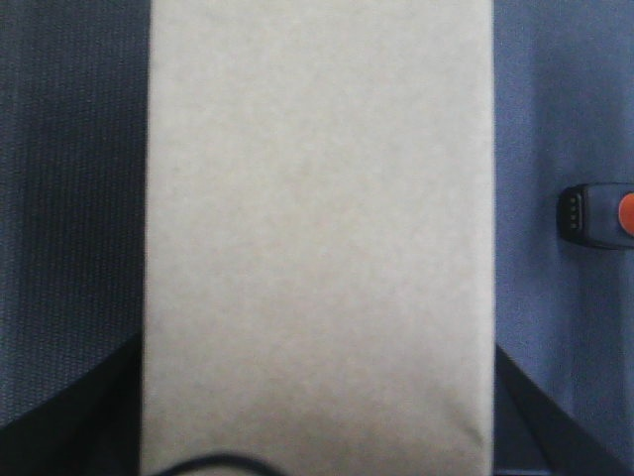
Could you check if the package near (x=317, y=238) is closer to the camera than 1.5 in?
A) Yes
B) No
B) No
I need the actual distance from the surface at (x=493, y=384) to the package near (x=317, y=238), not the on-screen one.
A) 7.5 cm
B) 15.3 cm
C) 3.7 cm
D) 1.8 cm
C) 3.7 cm
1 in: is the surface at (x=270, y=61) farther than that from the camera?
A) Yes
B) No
A) Yes
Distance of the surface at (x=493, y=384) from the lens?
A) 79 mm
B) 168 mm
A) 79 mm
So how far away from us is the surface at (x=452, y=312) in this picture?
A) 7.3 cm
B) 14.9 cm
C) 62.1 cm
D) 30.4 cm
A) 7.3 cm
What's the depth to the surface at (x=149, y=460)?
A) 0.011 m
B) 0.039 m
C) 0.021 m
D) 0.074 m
D) 0.074 m
